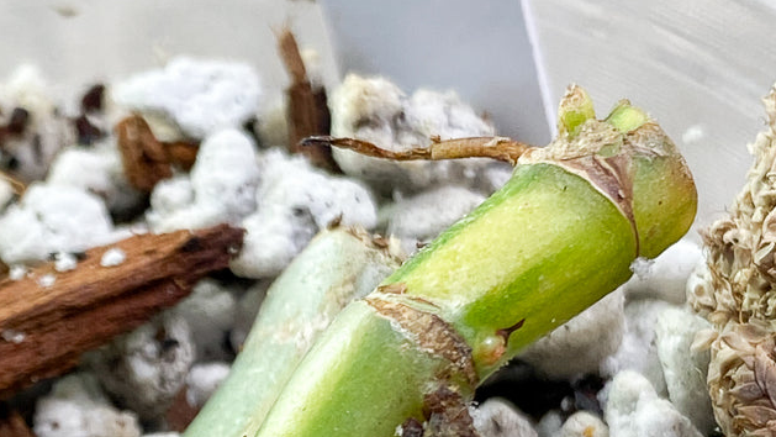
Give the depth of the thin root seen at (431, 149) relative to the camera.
Estimated at 5.4 inches.
